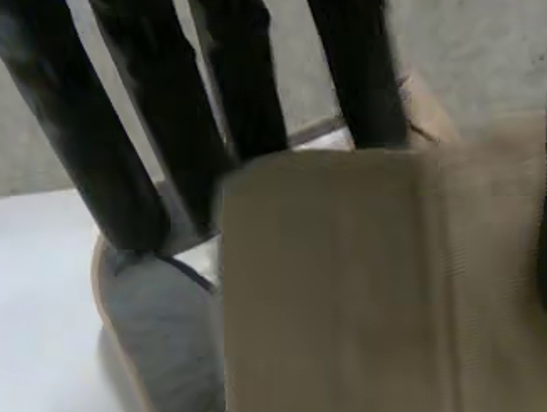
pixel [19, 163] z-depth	65.8 centimeters
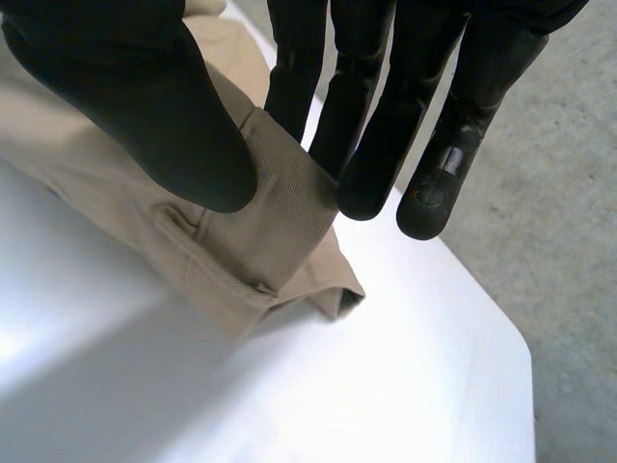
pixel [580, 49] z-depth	54.5 centimeters
